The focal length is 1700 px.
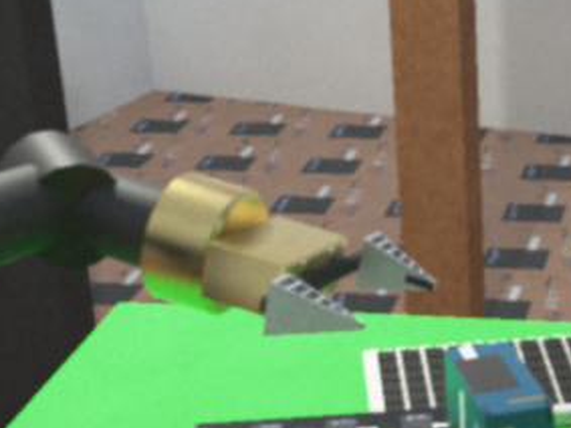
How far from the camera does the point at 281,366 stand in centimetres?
137.2

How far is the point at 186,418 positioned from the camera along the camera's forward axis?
129.9cm

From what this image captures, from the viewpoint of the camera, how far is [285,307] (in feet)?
2.747

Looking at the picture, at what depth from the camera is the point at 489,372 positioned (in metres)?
0.941
